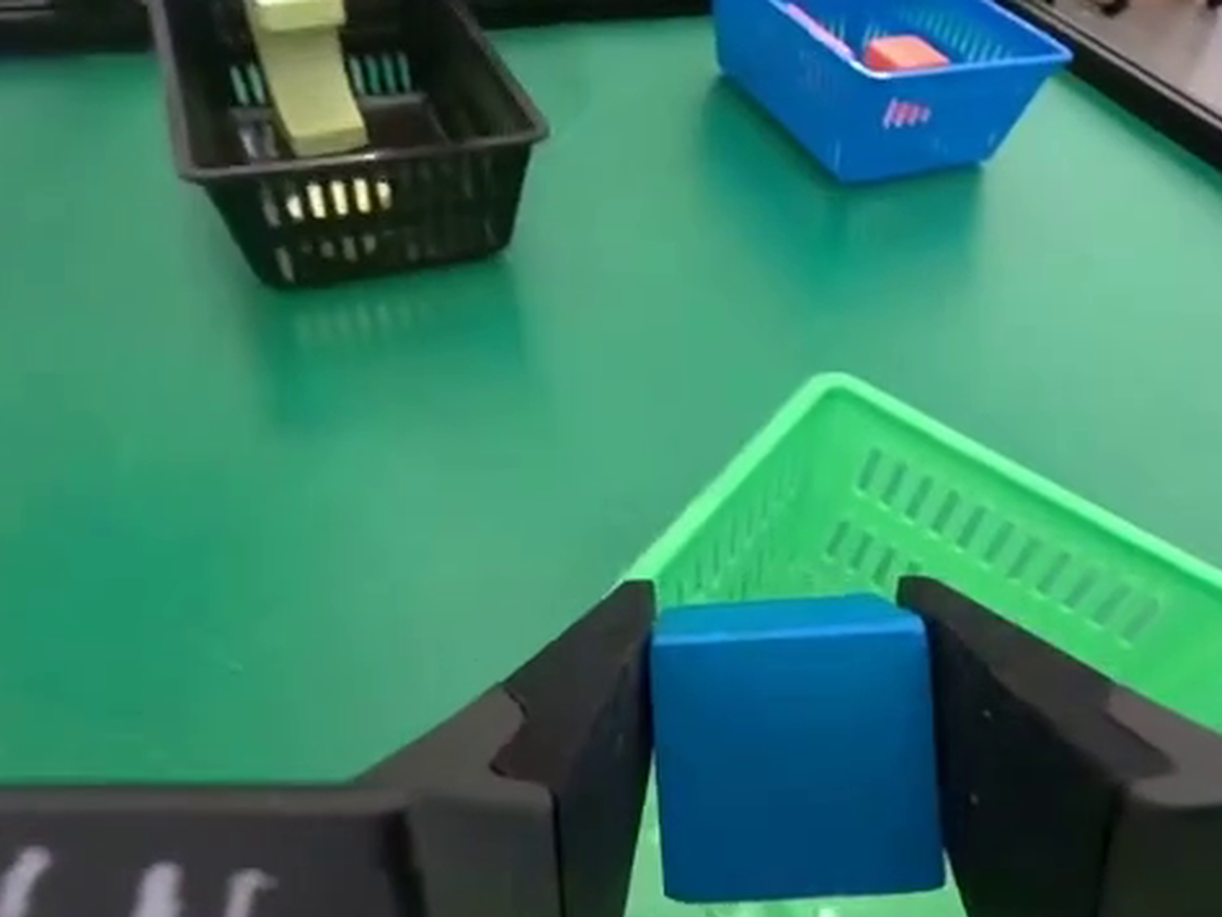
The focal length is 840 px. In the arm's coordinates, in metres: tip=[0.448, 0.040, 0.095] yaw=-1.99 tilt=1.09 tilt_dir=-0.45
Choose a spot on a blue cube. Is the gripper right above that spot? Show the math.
Blue cube: pixel (794, 745)
Going straight down, the gripper lands at: (715, 856)
Gap right in the picture ≈ 0.000 m
Gap up in the picture ≈ -0.023 m, after correcting for the viewing angle (in raw pixels, the point is above the landing spot)
Picture right, in the arm's axes = (cos(yaw), sin(yaw)) = (cos(-1.99), sin(-1.99)) = (-0.407, -0.913)
Picture up, in the arm's axes = (-sin(yaw), cos(yaw)) = (0.913, -0.407)
Move = gap right × picture right + gap up × picture up = 0.000 × (-0.407, -0.913) + (-0.023) × (0.913, -0.407) = (-0.021, 0.009) m
Goal = tip + move = (0.448, 0.040) + (-0.021, 0.009) = (0.427, 0.049) m
Length of the move = √((-0.021)² + 0.009²) = 0.023 m
Lined up (within 0.02 m)? 0.023 ≥ 0.02, so no
